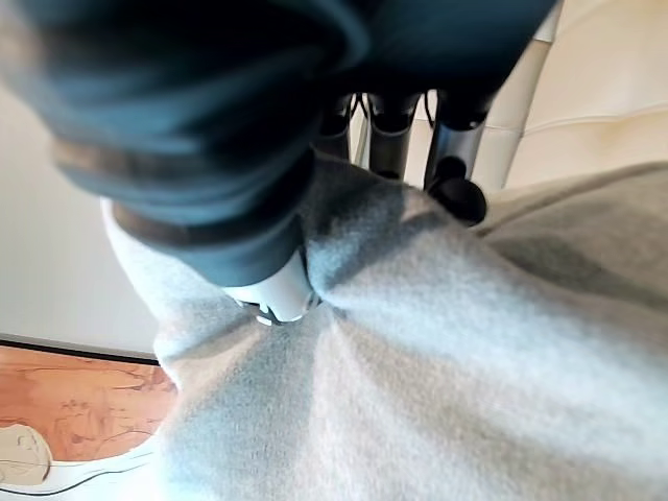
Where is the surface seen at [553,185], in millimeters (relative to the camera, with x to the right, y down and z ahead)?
(86, -29, 122)

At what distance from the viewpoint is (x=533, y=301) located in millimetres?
91

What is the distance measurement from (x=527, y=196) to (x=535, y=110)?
2.325ft

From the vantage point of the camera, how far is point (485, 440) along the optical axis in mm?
95

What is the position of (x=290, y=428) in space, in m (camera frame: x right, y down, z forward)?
(-0.011, 0.061, 0.123)

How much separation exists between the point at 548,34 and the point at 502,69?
816mm

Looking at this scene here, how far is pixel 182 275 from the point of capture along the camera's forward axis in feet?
0.371

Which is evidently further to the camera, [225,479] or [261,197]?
[225,479]

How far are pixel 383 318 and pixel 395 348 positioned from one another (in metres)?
0.010

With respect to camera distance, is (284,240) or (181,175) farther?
(284,240)

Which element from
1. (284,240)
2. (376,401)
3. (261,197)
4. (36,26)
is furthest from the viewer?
(376,401)

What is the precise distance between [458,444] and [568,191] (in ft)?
0.304

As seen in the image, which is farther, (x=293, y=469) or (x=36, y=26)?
(x=293, y=469)

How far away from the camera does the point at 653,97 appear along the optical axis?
1.382 feet

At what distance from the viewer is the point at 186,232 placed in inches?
2.46

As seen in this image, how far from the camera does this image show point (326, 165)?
0.335 feet

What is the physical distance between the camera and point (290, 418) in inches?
4.89

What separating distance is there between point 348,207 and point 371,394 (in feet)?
0.202

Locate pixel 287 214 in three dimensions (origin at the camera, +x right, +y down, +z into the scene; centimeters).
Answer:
(-0.7, -1.1, 7.0)

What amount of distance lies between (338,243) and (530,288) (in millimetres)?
55

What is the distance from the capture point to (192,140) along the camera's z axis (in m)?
0.048

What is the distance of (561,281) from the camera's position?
101 millimetres

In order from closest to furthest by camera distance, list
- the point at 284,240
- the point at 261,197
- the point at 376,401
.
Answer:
the point at 261,197
the point at 284,240
the point at 376,401
